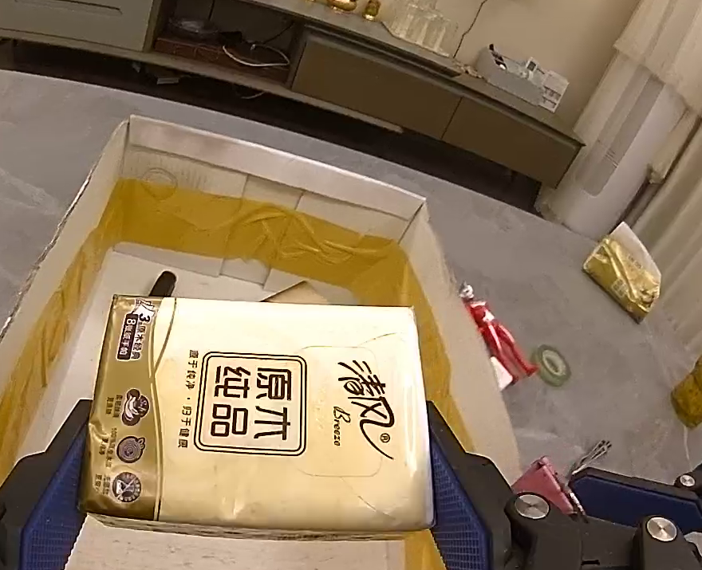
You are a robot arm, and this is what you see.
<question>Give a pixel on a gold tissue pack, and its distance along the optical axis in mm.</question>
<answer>264,415, 97 mm</answer>
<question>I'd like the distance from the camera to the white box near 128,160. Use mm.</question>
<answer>~303 mm</answer>
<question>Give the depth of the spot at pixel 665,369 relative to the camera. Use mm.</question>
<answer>~620 mm</answer>
